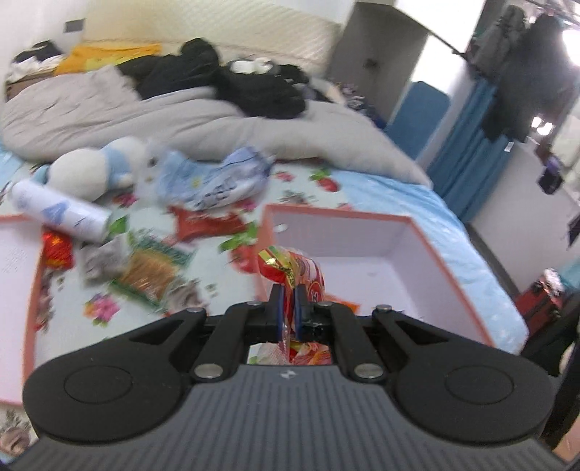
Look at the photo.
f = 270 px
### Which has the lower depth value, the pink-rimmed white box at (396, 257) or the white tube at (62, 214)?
the white tube

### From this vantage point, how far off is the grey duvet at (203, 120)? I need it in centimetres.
64.3 cm

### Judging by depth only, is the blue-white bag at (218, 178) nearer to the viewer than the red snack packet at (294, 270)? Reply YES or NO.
NO

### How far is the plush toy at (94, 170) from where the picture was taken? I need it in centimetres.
38.7 cm

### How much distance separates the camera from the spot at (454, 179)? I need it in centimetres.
204.1 cm

